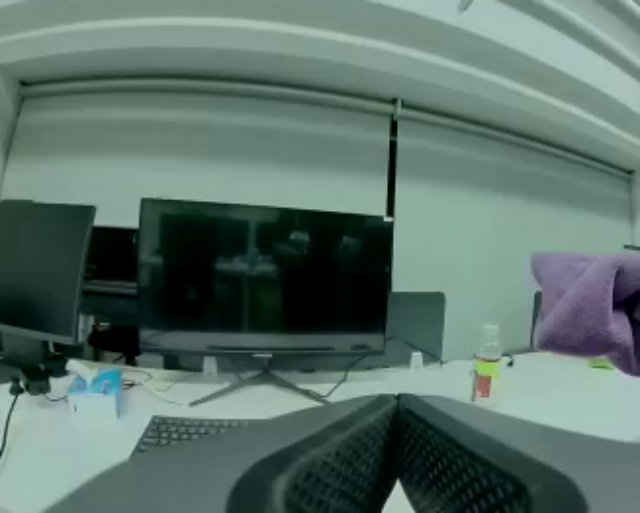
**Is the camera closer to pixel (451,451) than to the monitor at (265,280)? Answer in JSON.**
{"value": true}

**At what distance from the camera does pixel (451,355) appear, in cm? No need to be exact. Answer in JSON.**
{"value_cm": 125}

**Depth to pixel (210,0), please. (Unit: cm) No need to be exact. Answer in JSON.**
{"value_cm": 95}

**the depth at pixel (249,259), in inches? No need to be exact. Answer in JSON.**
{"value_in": 30}

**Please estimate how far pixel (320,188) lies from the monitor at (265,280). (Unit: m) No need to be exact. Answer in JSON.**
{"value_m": 0.59}

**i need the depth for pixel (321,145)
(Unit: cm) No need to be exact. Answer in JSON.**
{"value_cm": 122}

